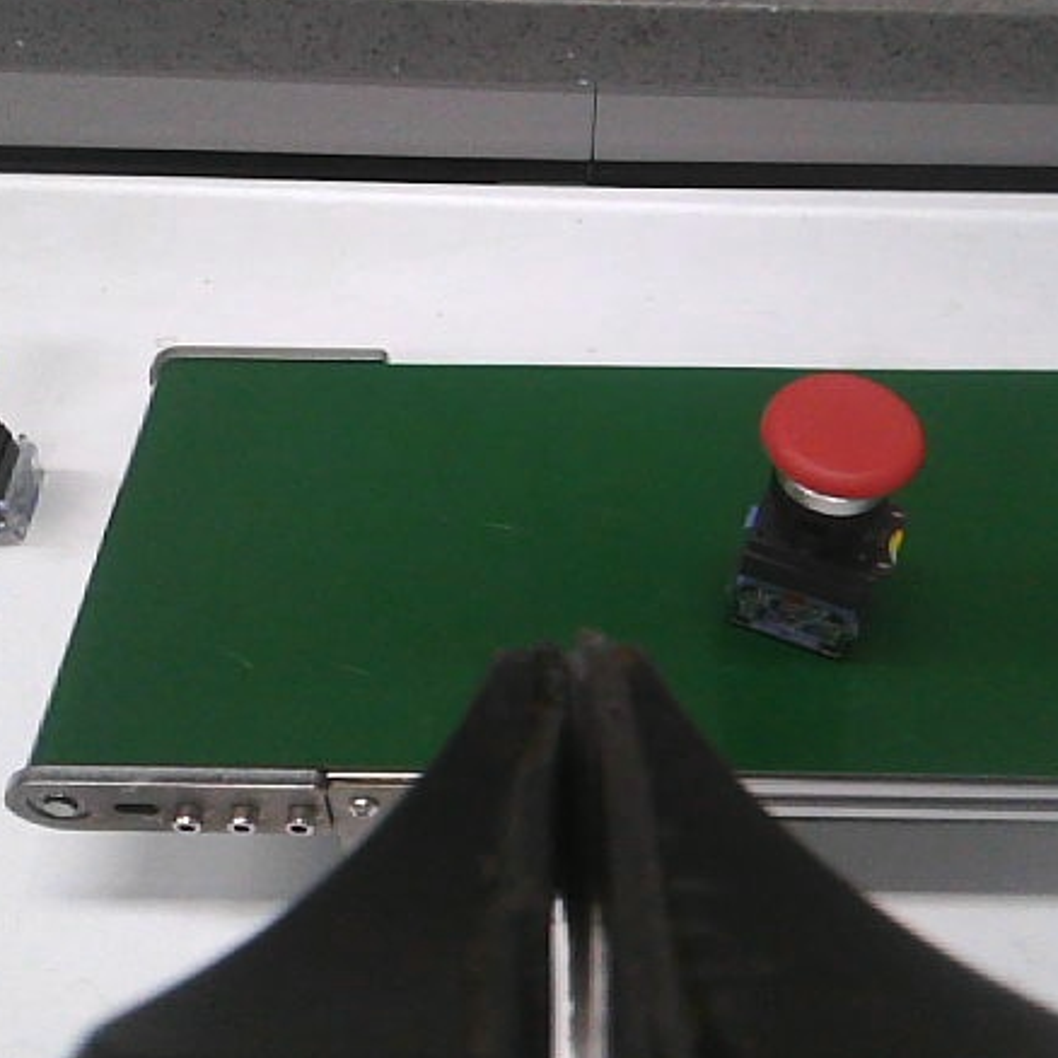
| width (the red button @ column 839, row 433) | 3.9 cm |
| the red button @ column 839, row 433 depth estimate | 28.9 cm |
